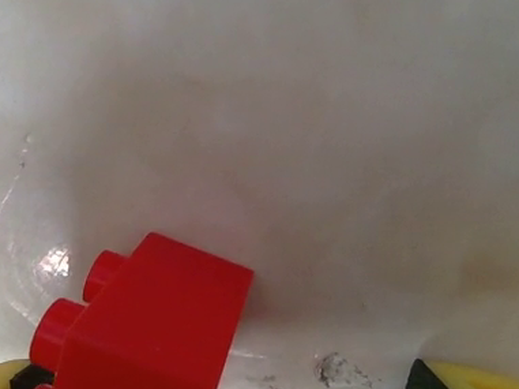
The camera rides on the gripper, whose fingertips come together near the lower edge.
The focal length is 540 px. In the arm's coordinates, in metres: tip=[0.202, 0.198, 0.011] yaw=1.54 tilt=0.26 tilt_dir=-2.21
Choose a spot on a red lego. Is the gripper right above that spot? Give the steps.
Red lego: at (136, 358)
Spot straight below the gripper: (233, 375)
Error right in the image ≈ -0.008 m
Error up in the image ≈ 0.020 m
Image right, in the arm's axes = (cos(yaw), sin(yaw)) = (cos(1.54), sin(1.54)) = (0.031, 1.000)
Image up, in the arm's axes = (-sin(yaw), cos(yaw)) = (-1.000, 0.031)
Move = error right · image right + error up · image up = -0.008 · (0.031, 1.000) + 0.020 · (-1.000, 0.031) = (-0.020, -0.007) m
Goal = tip + move = (0.202, 0.198) + (-0.020, -0.007) = (0.182, 0.191) m
Distance to move = √((-0.020)² + (-0.007)²) = 0.021 m
Lined up (within 0.02 m)? 0.021 ≥ 0.02, so no
